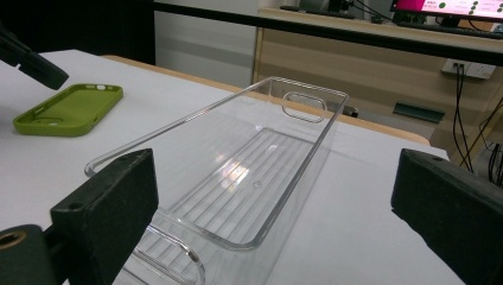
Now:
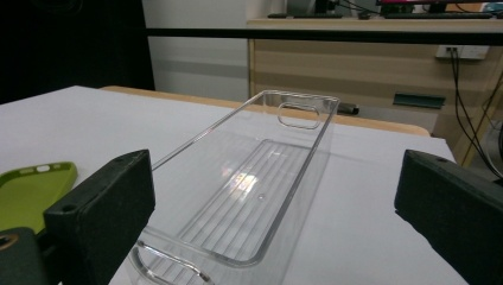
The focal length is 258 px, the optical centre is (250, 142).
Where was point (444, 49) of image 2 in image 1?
[451, 64]
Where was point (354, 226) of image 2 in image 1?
[348, 224]
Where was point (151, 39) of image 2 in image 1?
[157, 14]
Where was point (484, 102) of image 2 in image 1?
[482, 122]
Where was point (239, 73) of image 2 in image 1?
[243, 61]
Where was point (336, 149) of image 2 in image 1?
[337, 146]
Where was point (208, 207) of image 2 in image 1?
[200, 187]
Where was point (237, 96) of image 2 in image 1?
[240, 84]
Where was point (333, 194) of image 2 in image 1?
[330, 190]
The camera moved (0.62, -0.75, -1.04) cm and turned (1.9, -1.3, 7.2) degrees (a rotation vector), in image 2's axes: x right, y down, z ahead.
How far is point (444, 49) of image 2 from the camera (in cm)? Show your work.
In image 1: (451, 64)
Lens distortion: small
Corrected for the turn = (451, 64) rotated by (-1.9, 1.3, -7.2) degrees = (447, 47)
Disparity in x = 447 − 444 = 3 px, too small to triangulate
Depth by eye ≈ 112.2 cm
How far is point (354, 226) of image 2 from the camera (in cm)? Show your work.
In image 1: (348, 224)
Lens distortion: small
Corrected for the turn = (348, 224) rotated by (-1.9, 1.3, -7.2) degrees = (366, 221)
Disparity in x = 366 − 354 = 12 px
Pixels from centre = 366 − 250 = 116 px
Depth = (focal length × move right − pixels from centre × move ahead) ÷ disparity = (258 × 0.62 − 116 × (-1.04)) ÷ 12 = (159.96 − (-120.64)) ÷ 12 = 280.6 ÷ 12 = 23.4 cm
